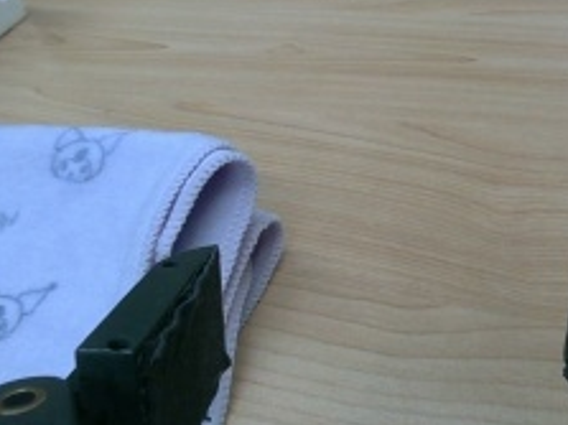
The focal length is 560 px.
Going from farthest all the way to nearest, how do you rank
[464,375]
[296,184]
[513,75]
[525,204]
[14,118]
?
[14,118], [513,75], [296,184], [525,204], [464,375]

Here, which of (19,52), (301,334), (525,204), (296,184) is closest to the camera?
(301,334)

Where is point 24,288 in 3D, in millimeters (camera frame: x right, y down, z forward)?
(-80, 24, 180)

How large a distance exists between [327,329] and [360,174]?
76 mm

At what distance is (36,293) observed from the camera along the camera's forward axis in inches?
7.03

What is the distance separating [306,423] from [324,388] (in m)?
0.012

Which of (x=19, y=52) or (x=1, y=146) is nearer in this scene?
(x=1, y=146)

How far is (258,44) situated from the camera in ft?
1.054

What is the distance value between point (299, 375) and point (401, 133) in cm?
12.3

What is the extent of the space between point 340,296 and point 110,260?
2.95 inches

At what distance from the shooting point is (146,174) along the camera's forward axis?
0.188 m

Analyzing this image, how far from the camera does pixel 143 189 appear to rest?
0.185 m

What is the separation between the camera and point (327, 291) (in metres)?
0.192

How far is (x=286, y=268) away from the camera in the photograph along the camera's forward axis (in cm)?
20.3

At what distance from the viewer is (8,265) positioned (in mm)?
187

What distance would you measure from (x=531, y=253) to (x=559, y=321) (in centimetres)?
2.9

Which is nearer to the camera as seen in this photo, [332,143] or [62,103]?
[332,143]

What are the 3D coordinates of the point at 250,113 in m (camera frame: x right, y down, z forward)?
(-0.015, -0.048, 0.275)

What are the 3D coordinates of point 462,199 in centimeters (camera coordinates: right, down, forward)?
(7.0, -0.5, 21.0)

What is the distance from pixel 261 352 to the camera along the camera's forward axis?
180 mm

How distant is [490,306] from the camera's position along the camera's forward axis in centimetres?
17.4

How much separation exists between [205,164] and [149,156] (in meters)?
0.027

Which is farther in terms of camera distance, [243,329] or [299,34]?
[299,34]
